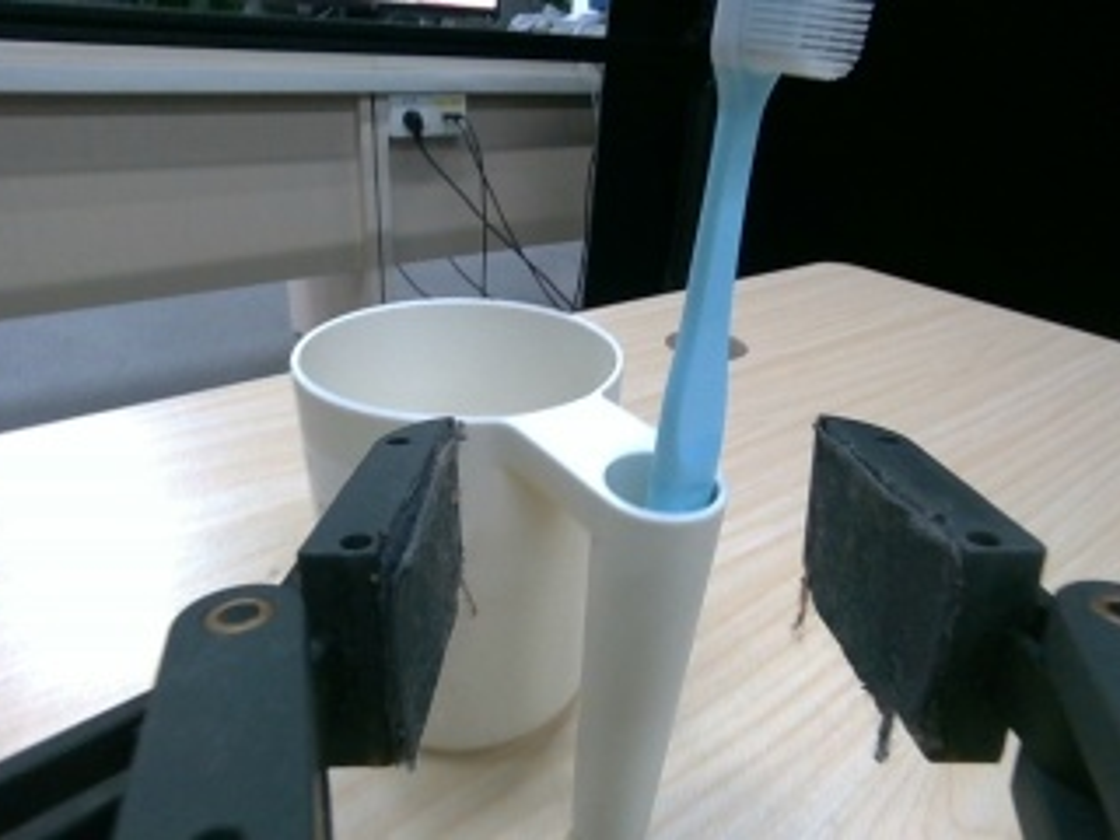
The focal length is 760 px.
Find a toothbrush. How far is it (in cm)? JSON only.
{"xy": [785, 40], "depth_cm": 9.8}
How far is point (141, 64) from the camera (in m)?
1.161
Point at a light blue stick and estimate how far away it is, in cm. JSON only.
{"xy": [694, 414], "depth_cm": 11.9}
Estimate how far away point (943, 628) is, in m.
0.072
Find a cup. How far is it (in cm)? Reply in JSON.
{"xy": [589, 603], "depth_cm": 14.0}
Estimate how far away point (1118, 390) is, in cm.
43.2
